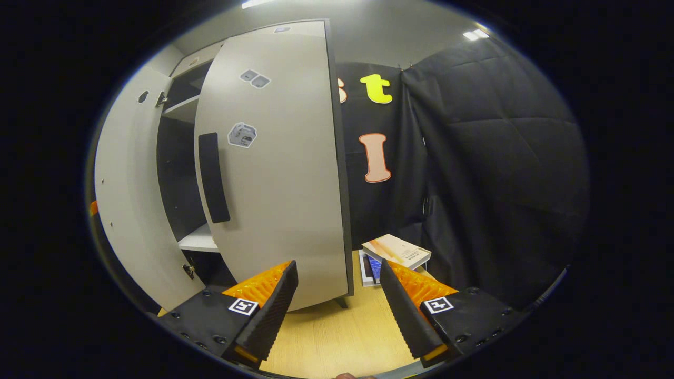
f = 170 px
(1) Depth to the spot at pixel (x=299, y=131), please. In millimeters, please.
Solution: About 252 millimeters.
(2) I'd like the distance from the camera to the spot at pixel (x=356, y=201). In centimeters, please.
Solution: Looks like 82.8 centimeters.
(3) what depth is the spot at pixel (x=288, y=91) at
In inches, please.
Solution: Estimated at 9.0 inches.
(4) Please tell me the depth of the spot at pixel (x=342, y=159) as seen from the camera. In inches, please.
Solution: About 11.7 inches from the camera.
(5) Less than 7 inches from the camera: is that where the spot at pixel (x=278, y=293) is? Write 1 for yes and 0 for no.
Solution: 1
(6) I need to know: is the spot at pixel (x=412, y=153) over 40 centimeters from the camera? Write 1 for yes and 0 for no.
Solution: 1
